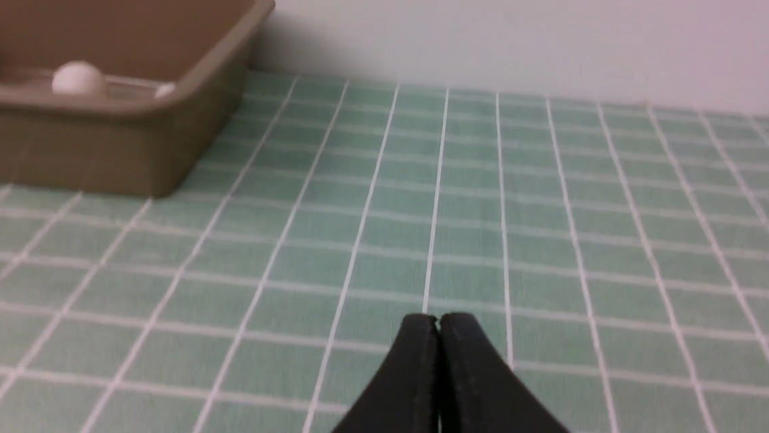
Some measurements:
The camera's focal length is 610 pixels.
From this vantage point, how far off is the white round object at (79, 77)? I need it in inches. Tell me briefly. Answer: From the viewpoint of this photo, the white round object at (79, 77) is 19.1 in away.
